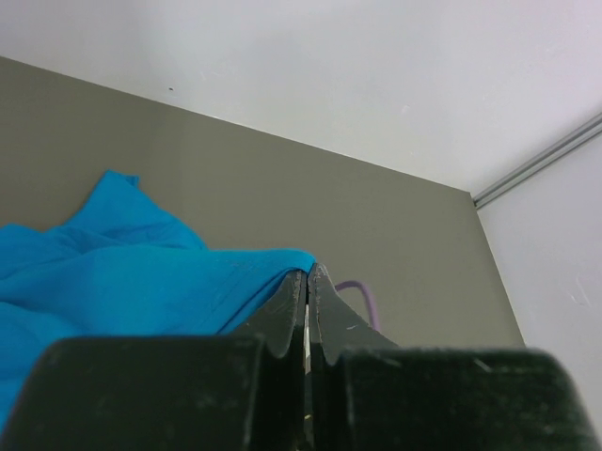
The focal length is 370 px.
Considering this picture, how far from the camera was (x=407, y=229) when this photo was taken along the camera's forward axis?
0.831m

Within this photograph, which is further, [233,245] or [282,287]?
[233,245]

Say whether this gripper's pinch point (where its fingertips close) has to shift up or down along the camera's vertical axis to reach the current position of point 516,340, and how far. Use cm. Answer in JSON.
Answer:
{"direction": "down", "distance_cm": 23.1}

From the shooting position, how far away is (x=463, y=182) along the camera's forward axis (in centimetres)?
99.5

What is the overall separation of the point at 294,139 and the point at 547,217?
641 mm

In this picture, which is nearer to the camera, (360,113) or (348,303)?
(348,303)

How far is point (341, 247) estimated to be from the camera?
2.336 ft

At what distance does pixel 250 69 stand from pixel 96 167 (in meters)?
0.299

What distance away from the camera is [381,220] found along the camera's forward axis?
2.641 ft

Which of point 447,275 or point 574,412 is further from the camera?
point 447,275

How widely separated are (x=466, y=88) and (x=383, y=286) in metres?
0.416

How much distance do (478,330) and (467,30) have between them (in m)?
0.584

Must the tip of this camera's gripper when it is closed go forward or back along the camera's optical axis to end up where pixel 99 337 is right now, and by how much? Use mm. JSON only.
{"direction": "back", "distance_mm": 114}

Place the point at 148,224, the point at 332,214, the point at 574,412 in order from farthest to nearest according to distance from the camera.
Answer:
the point at 332,214 → the point at 148,224 → the point at 574,412

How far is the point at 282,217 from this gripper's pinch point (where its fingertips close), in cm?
53.4

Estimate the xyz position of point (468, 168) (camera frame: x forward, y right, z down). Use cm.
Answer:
(93.9, 41.9, -14.8)

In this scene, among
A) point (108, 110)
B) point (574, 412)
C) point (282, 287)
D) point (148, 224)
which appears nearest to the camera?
point (574, 412)

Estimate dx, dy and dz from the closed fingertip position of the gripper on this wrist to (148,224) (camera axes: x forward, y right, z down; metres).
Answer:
(0.400, -0.237, -0.022)

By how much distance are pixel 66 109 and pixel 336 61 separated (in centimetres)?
45.1

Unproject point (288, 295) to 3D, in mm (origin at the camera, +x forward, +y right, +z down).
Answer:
(109, -5, 21)

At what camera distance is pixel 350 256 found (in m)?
0.712

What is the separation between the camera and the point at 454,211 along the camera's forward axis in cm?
95.5

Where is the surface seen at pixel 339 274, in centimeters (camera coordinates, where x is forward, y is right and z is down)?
(66.0, 6.0, 8.7)

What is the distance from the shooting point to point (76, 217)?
0.507 metres

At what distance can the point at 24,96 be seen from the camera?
1.847 ft

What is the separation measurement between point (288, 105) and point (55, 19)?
1.262 feet

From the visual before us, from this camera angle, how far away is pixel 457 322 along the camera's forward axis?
761mm
